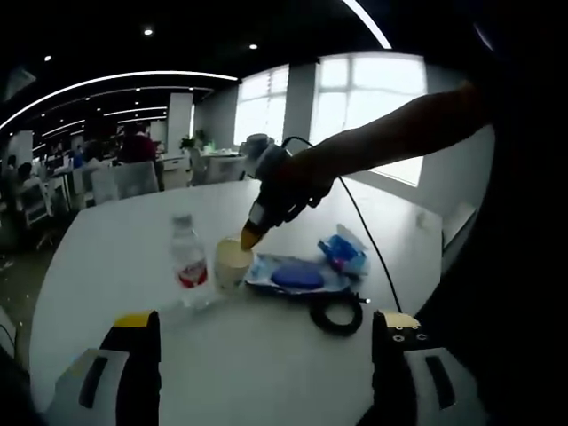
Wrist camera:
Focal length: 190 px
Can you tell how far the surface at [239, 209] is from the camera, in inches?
roughly 27.8 in

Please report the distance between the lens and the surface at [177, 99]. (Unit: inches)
roughly 156.2 in

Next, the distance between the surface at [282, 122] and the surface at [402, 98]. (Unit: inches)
roughly 83.0 in

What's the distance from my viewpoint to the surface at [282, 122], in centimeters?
roughly 299.2 cm

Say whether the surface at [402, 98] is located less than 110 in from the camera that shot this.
yes

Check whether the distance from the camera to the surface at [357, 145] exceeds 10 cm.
yes

